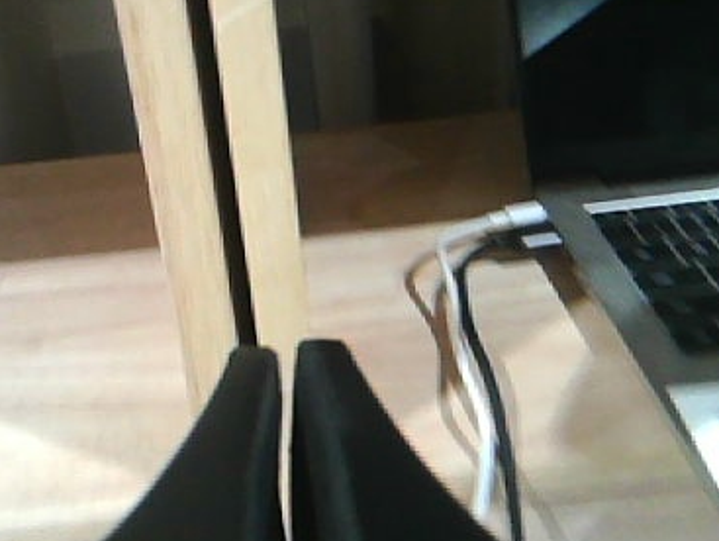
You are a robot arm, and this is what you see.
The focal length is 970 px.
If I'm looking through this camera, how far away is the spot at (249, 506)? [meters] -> About 0.083 m.
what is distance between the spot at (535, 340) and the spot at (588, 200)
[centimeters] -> Just about 9.9 cm.
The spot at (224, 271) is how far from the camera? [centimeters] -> That's 26.5 cm.
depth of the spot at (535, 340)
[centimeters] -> Roughly 40.7 cm.
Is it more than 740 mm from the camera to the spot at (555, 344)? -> no
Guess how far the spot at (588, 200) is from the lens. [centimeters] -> The camera is 47.4 cm from the spot at (588, 200).
